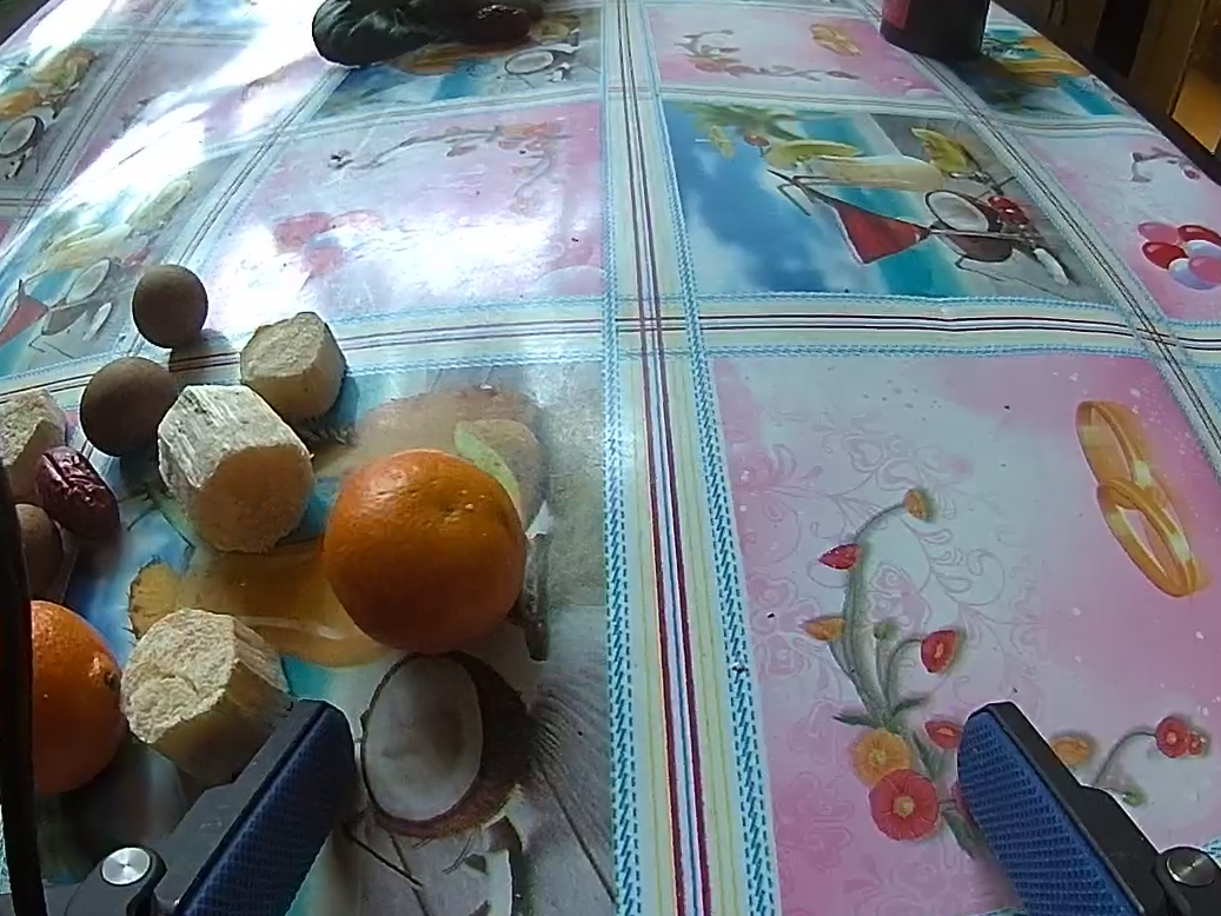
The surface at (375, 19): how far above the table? It's 1.8 centimeters up.
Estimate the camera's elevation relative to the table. The camera is at 11.5 centimeters.
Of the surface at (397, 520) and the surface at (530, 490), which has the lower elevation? It's the surface at (530, 490).
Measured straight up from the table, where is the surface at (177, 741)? Its height is 1.5 centimeters.
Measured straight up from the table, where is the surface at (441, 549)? It's 2.4 centimeters up.
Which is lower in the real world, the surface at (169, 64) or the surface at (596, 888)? The surface at (596, 888) is lower.
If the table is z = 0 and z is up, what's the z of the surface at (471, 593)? It's 1.9 centimeters up.
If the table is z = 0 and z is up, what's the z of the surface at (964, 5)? It's 3.2 centimeters up.
